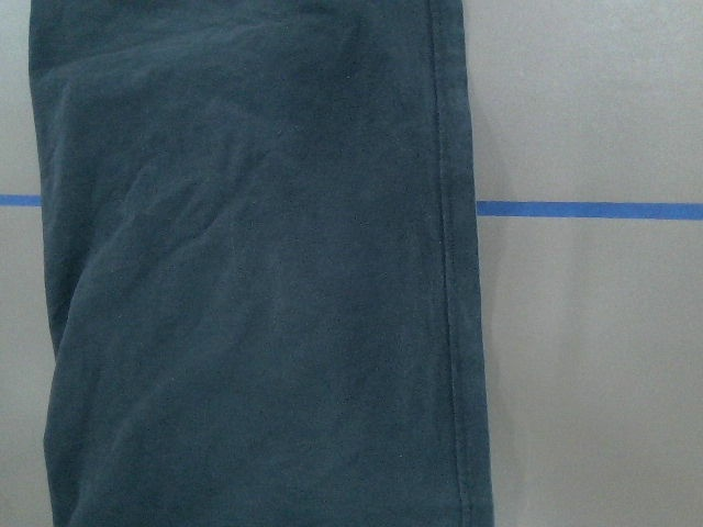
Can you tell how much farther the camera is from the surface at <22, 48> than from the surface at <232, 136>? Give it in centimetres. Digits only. 6.9
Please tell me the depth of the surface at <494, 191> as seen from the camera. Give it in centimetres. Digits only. 33.6
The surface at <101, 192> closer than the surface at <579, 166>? No.
